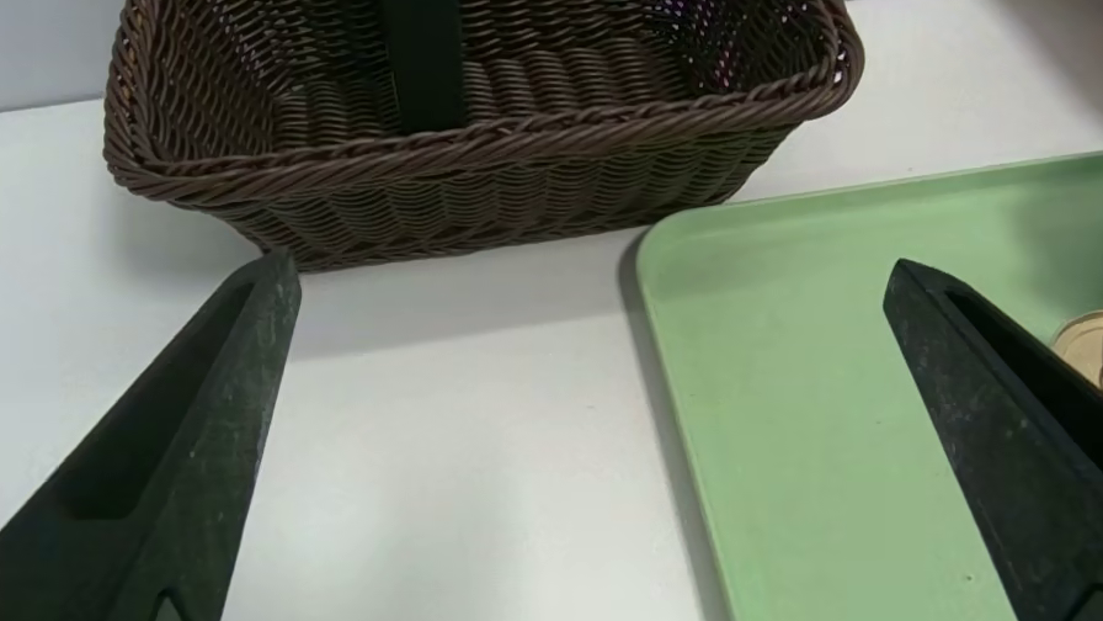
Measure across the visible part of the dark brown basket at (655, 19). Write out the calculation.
Real size: about 29.8 cm
Edge pixels: (106, 102), (845, 11)
Size in the image = sqrt((845 - 106)^2 + (102 - 11)^2) = 745 px
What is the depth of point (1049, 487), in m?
0.083
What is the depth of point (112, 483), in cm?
7.7
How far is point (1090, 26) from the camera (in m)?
0.468
